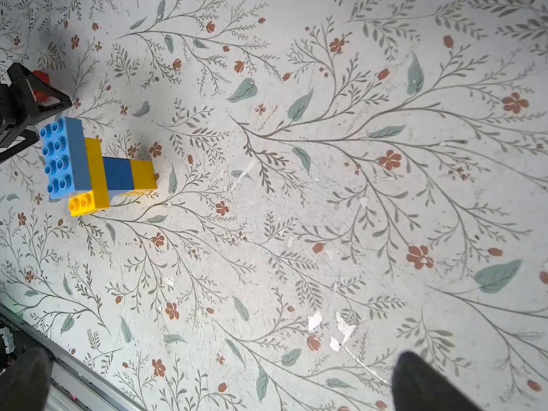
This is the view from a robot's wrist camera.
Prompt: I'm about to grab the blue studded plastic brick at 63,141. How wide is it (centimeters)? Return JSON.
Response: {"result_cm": 3.7}

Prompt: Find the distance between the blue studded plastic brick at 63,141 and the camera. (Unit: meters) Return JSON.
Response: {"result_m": 0.306}

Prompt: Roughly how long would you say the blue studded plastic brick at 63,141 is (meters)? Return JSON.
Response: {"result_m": 0.062}

